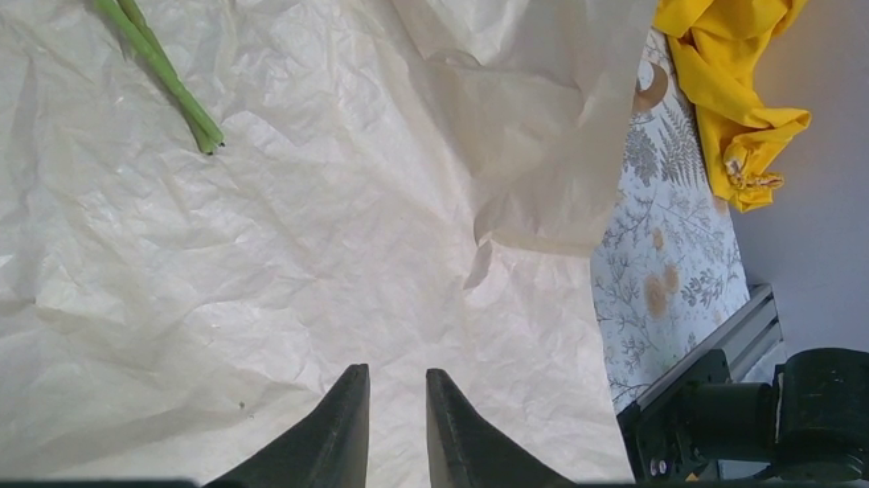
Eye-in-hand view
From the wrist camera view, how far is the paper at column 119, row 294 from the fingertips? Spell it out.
one hundred fifteen millimetres
